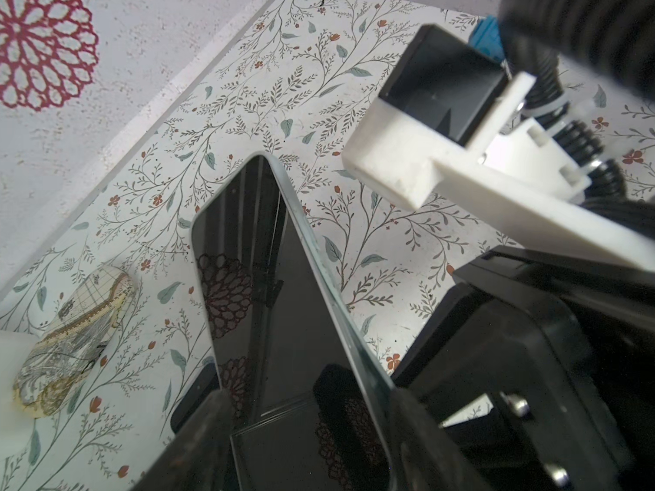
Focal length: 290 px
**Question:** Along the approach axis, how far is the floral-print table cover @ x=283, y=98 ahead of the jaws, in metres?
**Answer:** 0.409 metres.

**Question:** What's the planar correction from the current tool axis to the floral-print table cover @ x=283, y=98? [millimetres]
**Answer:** 45 millimetres to the left; 68 millimetres up.

